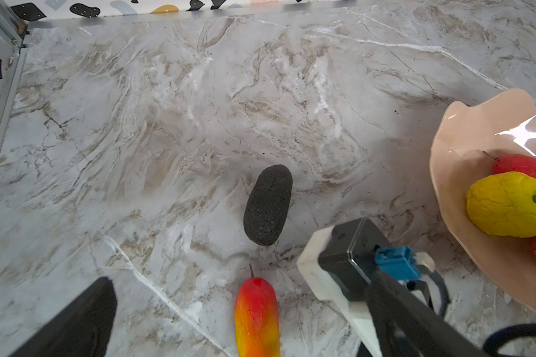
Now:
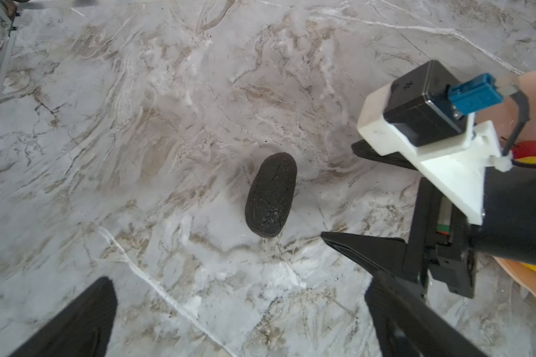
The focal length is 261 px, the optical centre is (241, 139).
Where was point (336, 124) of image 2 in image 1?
[330, 137]
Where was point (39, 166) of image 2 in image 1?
[48, 178]
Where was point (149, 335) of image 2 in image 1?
[153, 339]
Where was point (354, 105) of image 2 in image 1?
[346, 119]
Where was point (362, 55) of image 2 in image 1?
[354, 71]
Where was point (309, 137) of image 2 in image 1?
[304, 149]
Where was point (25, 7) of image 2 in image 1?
[35, 25]
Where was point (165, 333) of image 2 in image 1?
[167, 337]
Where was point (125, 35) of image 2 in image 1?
[130, 53]
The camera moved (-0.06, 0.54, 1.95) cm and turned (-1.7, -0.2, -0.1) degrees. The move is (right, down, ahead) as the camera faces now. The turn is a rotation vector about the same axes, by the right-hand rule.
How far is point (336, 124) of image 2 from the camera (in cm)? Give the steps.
In image 1: (330, 137)
Lens distortion: small
Without the rotation = (330, 137) rotated by (1.7, 0.2, 0.1) degrees = (331, 129)
Disparity in x = 331 - 336 = -5 px, too small to triangulate
Depth by eye ≈ 35.4 cm
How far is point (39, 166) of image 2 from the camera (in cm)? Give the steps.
In image 1: (48, 178)
Lens distortion: small
Without the rotation = (48, 178) rotated by (1.7, 0.2, 0.1) degrees = (50, 170)
Disparity in x = 50 - 39 = 11 px
Pixels from centre = 50 - 241 = -191 px
Depth = (focal length · move right - pixels from centre · move ahead) / disparity = (261 · (-0.06) - (-191) · 1.95) / 11 = (-15.66 - (-372.45)) / 11 = 356.79 / 11 = 32.4 cm
